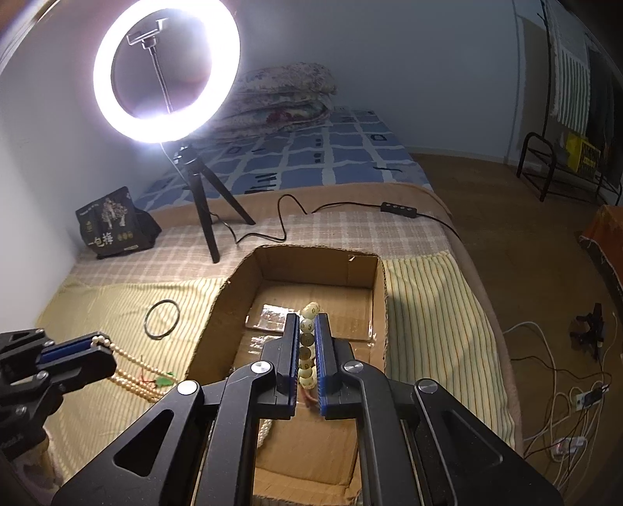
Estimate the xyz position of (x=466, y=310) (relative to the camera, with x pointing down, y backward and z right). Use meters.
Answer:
(0.066, -0.251, 0.204)

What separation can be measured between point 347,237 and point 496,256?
2.518 feet

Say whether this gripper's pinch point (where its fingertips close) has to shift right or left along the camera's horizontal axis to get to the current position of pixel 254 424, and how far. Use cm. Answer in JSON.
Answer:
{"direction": "left", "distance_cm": 1.7}

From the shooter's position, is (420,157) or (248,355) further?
(420,157)

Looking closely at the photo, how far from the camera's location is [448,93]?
108.1 centimetres

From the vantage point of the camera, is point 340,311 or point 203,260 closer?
point 340,311

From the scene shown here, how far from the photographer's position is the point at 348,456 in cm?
16.6

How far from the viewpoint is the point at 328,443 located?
7.01 inches

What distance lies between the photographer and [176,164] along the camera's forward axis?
0.332 metres

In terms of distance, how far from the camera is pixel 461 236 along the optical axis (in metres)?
0.840

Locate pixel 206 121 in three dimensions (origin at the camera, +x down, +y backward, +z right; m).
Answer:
(-0.198, -0.282, -0.144)

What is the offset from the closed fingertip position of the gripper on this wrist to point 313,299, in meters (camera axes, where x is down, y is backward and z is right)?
(0.015, -0.173, 0.008)

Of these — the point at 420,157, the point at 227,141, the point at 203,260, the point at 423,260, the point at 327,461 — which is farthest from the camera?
the point at 420,157

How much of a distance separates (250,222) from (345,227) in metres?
0.187

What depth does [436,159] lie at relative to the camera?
1347 mm

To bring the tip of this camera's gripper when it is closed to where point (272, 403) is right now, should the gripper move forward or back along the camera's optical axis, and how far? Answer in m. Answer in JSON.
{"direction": "back", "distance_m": 0.063}

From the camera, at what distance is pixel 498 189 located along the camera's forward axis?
1047mm

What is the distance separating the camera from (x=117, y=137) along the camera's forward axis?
598 mm

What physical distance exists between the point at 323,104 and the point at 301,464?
3.675 feet

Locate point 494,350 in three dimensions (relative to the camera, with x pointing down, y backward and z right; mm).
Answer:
(111, -206, 226)

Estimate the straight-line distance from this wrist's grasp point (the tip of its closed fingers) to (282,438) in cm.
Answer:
15.4

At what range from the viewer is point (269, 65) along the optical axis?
1.110m

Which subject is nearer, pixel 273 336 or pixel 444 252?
pixel 273 336

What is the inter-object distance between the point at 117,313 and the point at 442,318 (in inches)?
20.39

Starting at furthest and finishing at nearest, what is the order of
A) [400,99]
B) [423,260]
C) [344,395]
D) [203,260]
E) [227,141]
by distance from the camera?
1. [400,99]
2. [227,141]
3. [203,260]
4. [423,260]
5. [344,395]

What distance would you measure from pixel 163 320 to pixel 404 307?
1.129ft

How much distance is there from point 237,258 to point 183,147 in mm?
210
